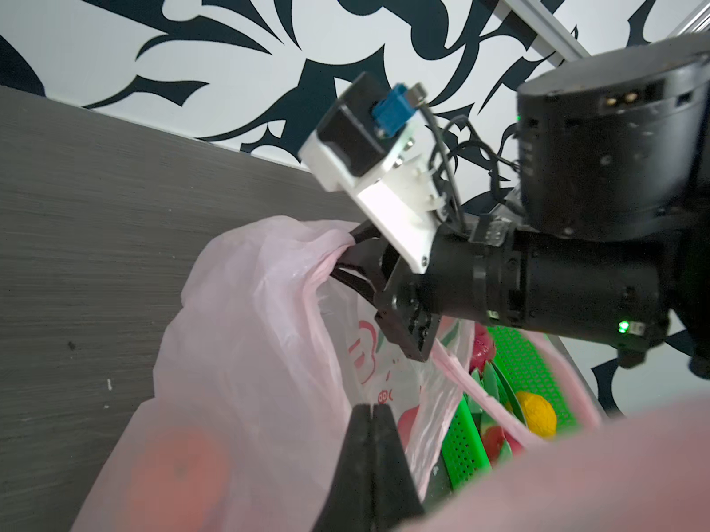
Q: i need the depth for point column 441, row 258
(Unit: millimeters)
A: Its depth is about 166 mm.
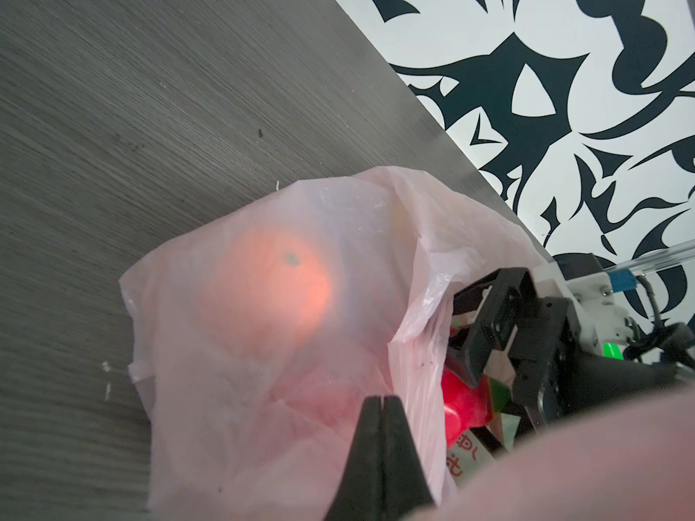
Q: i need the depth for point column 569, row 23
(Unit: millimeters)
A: Its depth is about 424 mm.
